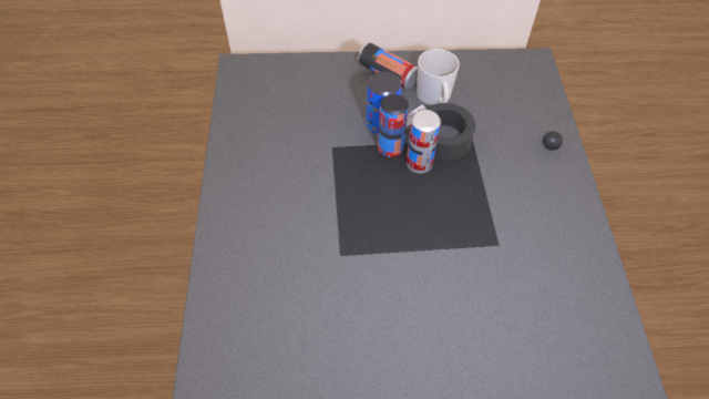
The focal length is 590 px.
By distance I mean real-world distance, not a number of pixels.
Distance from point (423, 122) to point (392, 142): 10.0 cm
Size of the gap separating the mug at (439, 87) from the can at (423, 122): 11.7 cm
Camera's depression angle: 55°
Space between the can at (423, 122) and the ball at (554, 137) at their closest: 23.1 cm
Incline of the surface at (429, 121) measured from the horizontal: 1°
